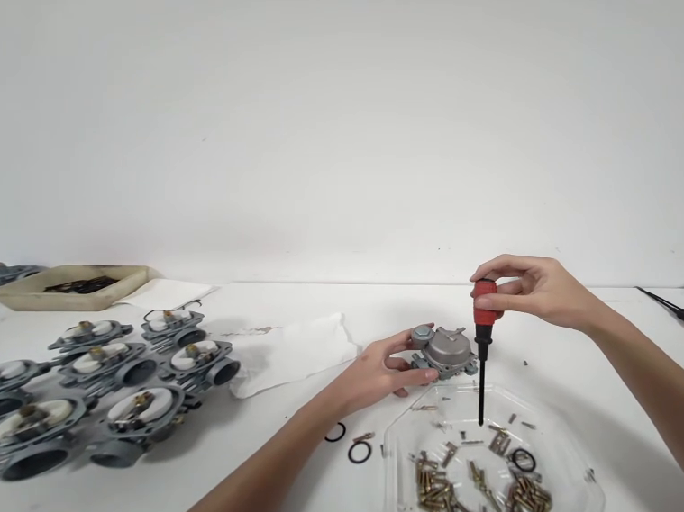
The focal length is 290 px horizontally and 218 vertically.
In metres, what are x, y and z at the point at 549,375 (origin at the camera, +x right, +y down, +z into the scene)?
(0.281, 0.221, 0.354)

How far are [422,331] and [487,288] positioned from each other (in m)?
0.128

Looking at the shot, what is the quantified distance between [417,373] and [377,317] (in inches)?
7.63

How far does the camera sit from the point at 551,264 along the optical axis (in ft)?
0.785

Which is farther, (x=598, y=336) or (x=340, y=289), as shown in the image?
(x=340, y=289)

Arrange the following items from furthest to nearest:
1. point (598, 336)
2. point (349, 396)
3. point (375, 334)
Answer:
point (375, 334) → point (349, 396) → point (598, 336)

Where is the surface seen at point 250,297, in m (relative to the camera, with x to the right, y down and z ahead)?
(-0.170, 0.104, 0.647)

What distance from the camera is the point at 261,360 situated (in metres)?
0.468

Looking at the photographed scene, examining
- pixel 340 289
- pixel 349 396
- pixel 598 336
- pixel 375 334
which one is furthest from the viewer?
pixel 340 289

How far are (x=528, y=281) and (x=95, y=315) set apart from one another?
0.730 metres

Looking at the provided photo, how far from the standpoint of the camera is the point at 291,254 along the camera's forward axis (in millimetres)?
837

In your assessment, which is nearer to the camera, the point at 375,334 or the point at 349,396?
the point at 349,396

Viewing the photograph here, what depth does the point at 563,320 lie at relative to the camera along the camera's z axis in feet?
0.735

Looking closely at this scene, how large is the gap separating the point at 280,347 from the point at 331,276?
222 mm

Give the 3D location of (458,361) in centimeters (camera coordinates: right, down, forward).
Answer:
(13.6, 16.5, 32.8)

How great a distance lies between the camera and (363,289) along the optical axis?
1.955ft

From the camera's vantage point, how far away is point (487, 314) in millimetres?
265

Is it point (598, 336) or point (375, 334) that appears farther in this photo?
point (375, 334)

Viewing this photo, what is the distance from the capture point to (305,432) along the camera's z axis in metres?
0.299

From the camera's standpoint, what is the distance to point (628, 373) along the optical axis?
0.690 ft

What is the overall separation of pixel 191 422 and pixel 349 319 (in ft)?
0.777

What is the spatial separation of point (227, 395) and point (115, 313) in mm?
354

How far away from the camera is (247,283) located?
2.306ft
